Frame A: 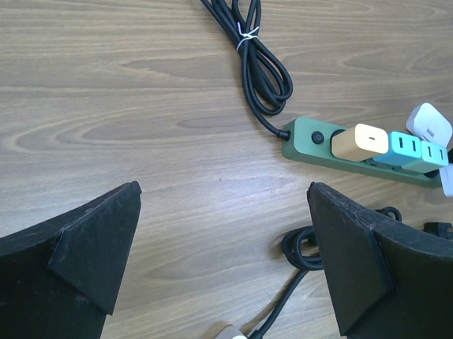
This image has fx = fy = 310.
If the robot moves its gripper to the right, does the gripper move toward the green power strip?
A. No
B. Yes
B
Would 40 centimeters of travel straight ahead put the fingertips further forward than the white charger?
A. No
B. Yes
B
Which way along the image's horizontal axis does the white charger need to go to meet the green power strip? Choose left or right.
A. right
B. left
B
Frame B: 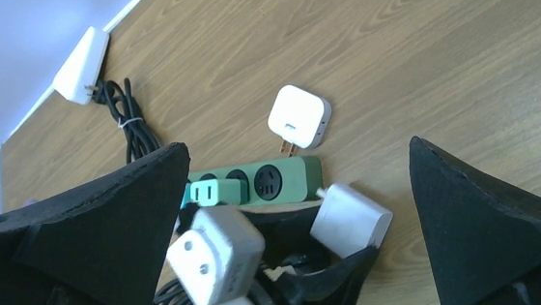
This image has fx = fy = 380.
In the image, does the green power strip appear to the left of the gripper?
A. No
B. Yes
B
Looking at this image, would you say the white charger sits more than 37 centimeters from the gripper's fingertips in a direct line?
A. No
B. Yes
A
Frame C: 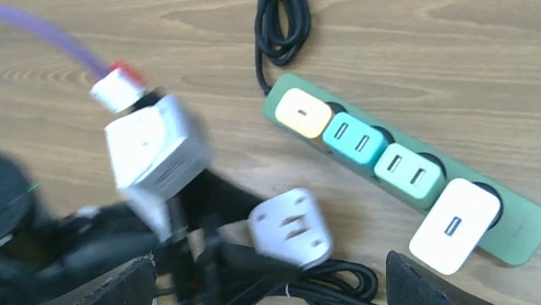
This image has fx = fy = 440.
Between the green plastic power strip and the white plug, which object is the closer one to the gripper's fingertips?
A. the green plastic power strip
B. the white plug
B
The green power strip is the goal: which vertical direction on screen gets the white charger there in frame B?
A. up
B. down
B
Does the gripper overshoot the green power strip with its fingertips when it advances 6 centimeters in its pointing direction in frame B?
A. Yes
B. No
B
